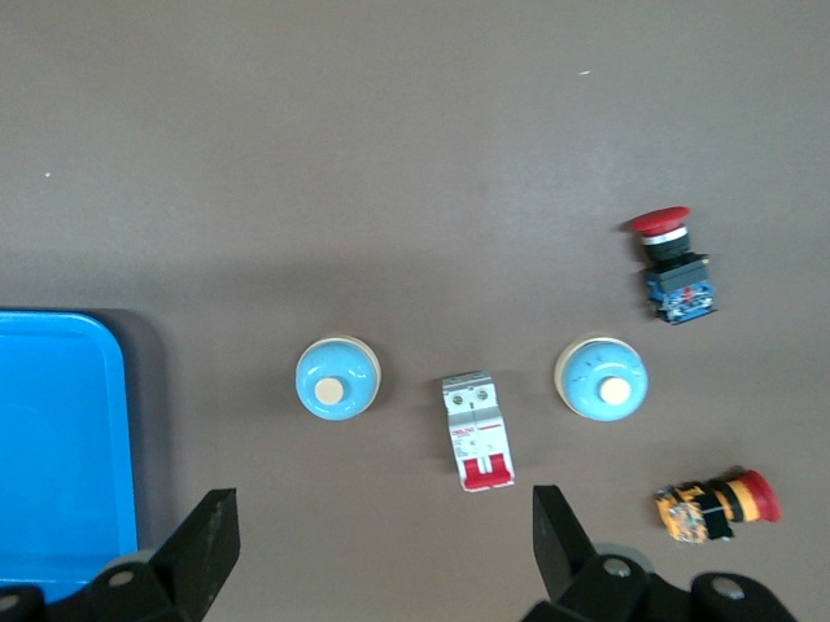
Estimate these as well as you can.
If you counted objects on each side of the photo's vertical midline, which side's count, right or left, would include the red push button at [673, 264]?
Answer: right
If this photo were printed on thin paper and viewed through the back against a light, would the orange button at [716, 506] appear to the right or left of the breaker?
Answer: left
The red push button at [673, 264] is not as close as the breaker to which side edge of the photo, right or left?
Answer: left
For someone facing the lens head-on, which arm, right or left, would have to reach across their body to touch the orange button at [716, 506]?
Answer: right
